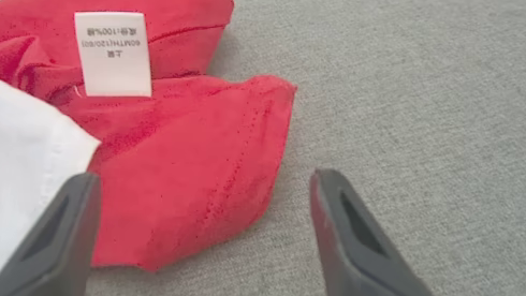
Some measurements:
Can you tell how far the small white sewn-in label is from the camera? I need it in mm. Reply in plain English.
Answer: Depth: 208 millimeters.
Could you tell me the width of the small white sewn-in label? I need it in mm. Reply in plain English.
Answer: 27 millimeters wide.
